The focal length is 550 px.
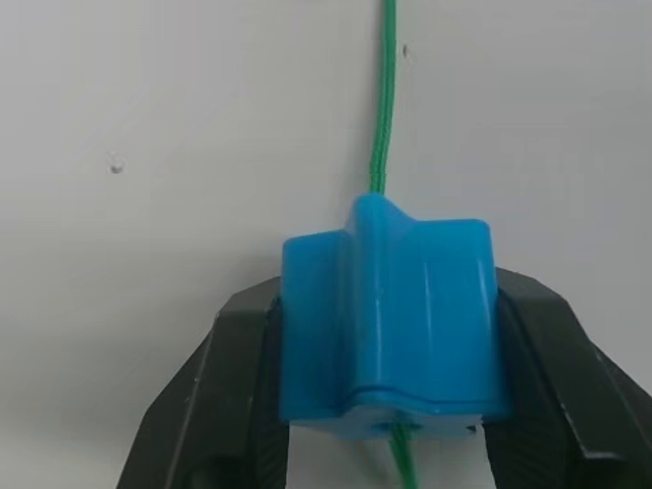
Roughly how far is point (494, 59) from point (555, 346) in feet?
0.231

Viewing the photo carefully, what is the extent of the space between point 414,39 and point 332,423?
8.2cm

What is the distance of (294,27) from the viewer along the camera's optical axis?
121 mm

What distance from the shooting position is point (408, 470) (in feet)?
0.300

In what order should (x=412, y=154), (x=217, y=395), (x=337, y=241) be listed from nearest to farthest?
(x=217, y=395), (x=337, y=241), (x=412, y=154)

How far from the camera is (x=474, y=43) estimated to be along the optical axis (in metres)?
0.116

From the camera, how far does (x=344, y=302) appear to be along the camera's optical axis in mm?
78

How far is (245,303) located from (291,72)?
0.195 feet

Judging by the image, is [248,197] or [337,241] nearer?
[337,241]

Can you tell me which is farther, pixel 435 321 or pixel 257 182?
pixel 257 182

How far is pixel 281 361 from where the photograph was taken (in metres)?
0.078

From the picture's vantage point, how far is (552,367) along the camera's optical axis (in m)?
0.065

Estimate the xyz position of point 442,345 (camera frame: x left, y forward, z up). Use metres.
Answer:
(-0.016, 0.073, -0.013)

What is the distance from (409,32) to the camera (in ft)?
0.386

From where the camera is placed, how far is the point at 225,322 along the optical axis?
0.075m

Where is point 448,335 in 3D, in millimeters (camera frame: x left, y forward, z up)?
(-16, 74, -12)

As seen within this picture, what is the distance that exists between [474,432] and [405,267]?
0.035 meters

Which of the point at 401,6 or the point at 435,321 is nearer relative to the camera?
the point at 435,321

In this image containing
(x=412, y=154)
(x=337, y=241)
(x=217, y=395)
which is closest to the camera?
(x=217, y=395)

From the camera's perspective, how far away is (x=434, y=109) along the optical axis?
114 mm

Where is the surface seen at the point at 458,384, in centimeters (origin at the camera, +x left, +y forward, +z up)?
(-1.7, 7.2, -1.8)
